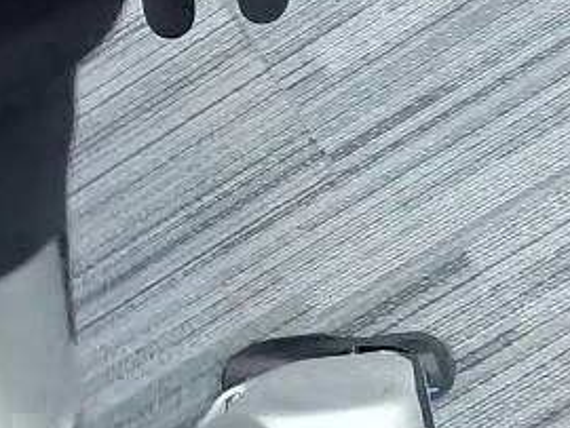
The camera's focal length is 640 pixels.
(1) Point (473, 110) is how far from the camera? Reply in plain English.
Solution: The scene depth at point (473, 110) is 604 mm.
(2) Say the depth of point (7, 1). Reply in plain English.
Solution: From the look of it, point (7, 1) is 46 mm from the camera.
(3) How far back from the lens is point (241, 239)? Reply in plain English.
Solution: Point (241, 239) is at a depth of 591 mm.
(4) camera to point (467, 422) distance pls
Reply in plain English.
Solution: Point (467, 422) is at a depth of 580 mm.
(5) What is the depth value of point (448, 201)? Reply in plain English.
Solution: The camera is separated from point (448, 201) by 597 mm.
